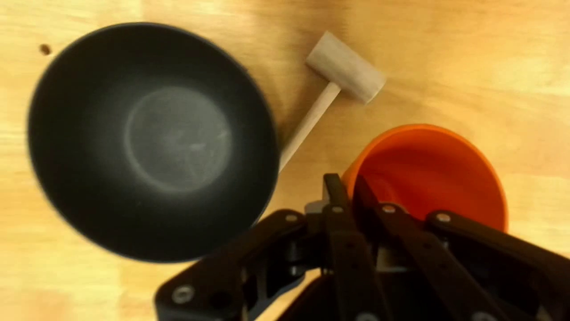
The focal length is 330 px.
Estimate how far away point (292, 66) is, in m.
0.284
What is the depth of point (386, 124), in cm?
30.0
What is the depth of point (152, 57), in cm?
24.8
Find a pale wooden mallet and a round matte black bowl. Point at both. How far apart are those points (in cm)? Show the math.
Pale wooden mallet: at (353, 76), depth ≈ 26.2 cm
Round matte black bowl: at (153, 141), depth ≈ 28.9 cm
Difference in the image plane ≈ 17.9 cm
Depth difference = 28.9 - 26.2 = 2.7 cm
Straight-line distance = √(difference in the image plane² + depth difference²) = √(17.9² + 2.7²) = 18.1 cm
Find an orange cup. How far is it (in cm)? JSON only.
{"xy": [426, 172], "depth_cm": 19.6}
